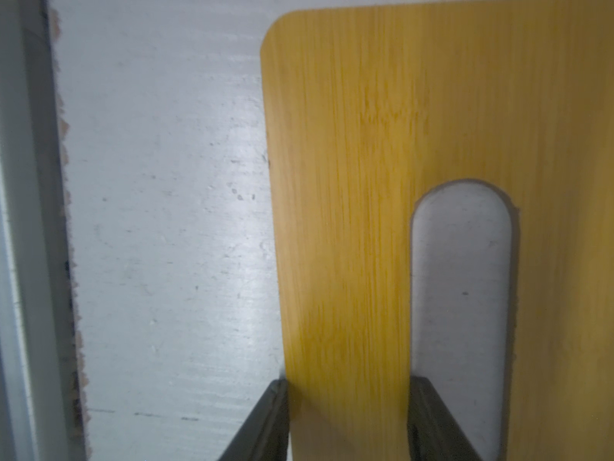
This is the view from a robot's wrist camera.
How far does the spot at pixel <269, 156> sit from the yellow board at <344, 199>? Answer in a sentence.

As the crow flies, the yellow board at <344, 199> to the spot at pixel <269, 156> is 2.7 centimeters.

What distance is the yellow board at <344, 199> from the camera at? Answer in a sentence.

Along the camera's viewing axis, the yellow board at <344, 199> is 7.9 centimeters out.

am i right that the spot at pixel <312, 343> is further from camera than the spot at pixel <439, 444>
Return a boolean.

True

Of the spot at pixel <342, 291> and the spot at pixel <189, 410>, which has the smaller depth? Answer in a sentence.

Of the two, the spot at pixel <342, 291> and the spot at pixel <189, 410>, the one nearest the camera is the spot at pixel <342, 291>.

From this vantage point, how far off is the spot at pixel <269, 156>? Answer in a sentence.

The range from the camera to the spot at pixel <269, 156> is 8.2 centimeters.

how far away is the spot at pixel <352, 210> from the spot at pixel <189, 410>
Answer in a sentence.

Going straight from the spot at pixel <189, 410> to the spot at pixel <352, 210> covers 9.6 centimeters.

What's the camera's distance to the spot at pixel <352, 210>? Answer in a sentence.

The camera sees the spot at pixel <352, 210> at a depth of 7.9 centimeters.

